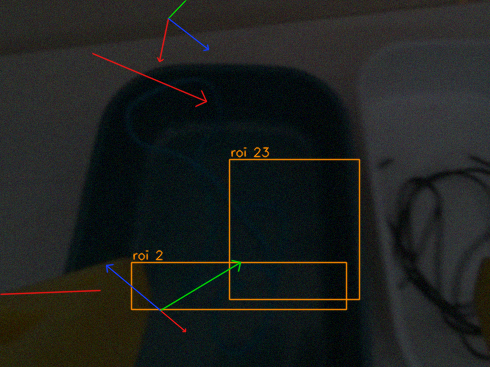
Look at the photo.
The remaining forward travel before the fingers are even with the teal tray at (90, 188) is 5.3 in.
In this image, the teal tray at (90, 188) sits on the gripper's left.
